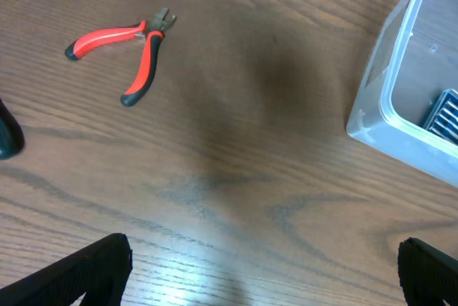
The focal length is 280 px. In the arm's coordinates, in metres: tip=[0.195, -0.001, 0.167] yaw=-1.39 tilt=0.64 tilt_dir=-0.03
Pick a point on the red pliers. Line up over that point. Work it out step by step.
Red pliers: pixel (100, 37)
Going straight down, the gripper lands at: (237, 217)
Offset right in the picture ≈ -0.139 m
Offset up in the picture ≈ 0.173 m
Picture right, in the arm's axes = (cos(yaw), sin(yaw)) = (cos(-1.39), sin(-1.39)) = (0.180, -0.984)
Picture up, in the arm's axes = (-sin(yaw), cos(yaw)) = (0.984, 0.180)
Move = offset right × picture right + offset up × picture up = -0.139 × (0.180, -0.984) + 0.173 × (0.984, 0.180) = (0.145, 0.168) m
Goal = tip + move = (0.195, -0.001) + (0.145, 0.168) = (0.340, 0.167) m
Distance to move = √(0.145² + 0.168²) = 0.222 m
Lined up to begin with (within 0.02 m)? 0.222 ≥ 0.02, so no
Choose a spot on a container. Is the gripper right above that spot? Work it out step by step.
Container: pixel (456, 43)
Going straight down, the gripper lands at: (237, 217)
Offset right in the picture ≈ 0.263 m
Offset up in the picture ≈ 0.207 m
Picture right, in the arm's axes = (cos(yaw), sin(yaw)) = (cos(-1.39), sin(-1.39)) = (0.180, -0.984)
Picture up, in the arm's axes = (-sin(yaw), cos(yaw)) = (0.984, 0.180)
Move = offset right × picture right + offset up × picture up = 0.263 × (0.180, -0.984) + 0.207 × (0.984, 0.180) = (0.251, -0.222) m
Goal = tip + move = (0.195, -0.001) + (0.251, -0.222) = (0.446, -0.223) m
Distance to move = √(0.251² + (-0.222)²) = 0.335 m
Lined up (within 0.02 m)? 0.335 ≥ 0.02, so no
